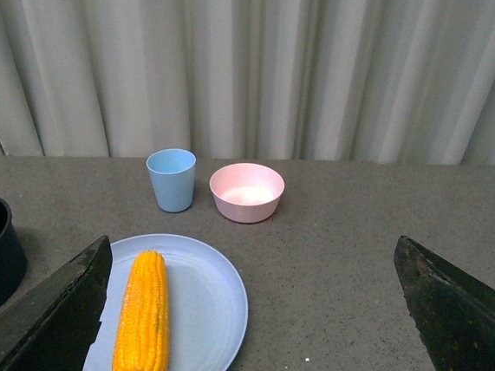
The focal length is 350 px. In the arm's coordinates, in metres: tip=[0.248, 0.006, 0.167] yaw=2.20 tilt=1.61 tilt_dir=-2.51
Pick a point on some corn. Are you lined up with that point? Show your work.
Corn: pixel (140, 313)
Going straight down, the gripper lands: below the image
Error right in the image ≈ -0.091 m
Error up in the image ≈ 0.157 m
Image right, in the arm's axes = (cos(yaw), sin(yaw)) = (cos(2.20), sin(2.20)) = (-0.589, 0.808)
Image up, in the arm's axes = (-sin(yaw), cos(yaw)) = (-0.808, -0.589)
Move = error right × image right + error up × image up = -0.091 × (-0.589, 0.808) + 0.157 × (-0.808, -0.589) = (-0.073, -0.166) m
Goal = tip + move = (0.248, 0.006) + (-0.073, -0.166) = (0.175, -0.160) m
Distance to move = √((-0.073)² + (-0.166)²) = 0.181 m
Lined up (within 0.02 m)? 0.181 ≥ 0.02, so no
